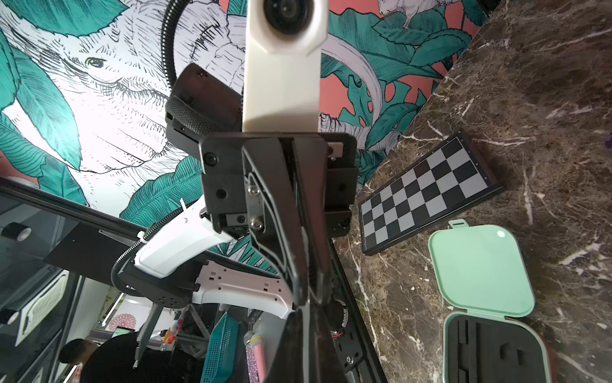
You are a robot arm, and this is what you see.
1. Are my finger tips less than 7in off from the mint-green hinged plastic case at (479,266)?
nope
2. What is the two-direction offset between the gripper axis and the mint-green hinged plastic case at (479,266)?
right by 9.3in and down by 4.7in
